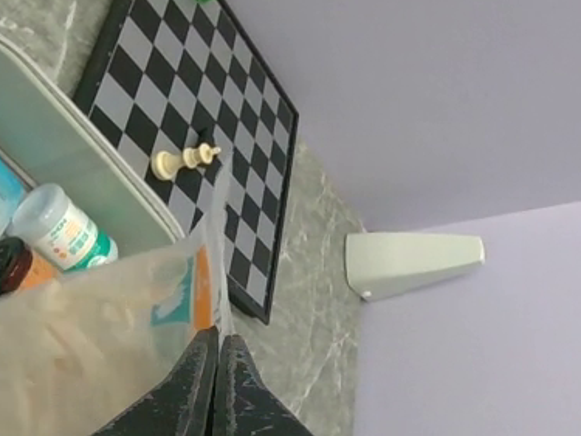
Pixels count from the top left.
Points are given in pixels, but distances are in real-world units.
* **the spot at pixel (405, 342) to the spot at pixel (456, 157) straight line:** 291 mm
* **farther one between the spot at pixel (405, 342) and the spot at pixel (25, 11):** The spot at pixel (405, 342)
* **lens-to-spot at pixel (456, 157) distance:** 895 mm
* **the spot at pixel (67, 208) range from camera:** 384 mm
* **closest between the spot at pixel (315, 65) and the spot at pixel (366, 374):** The spot at pixel (315, 65)
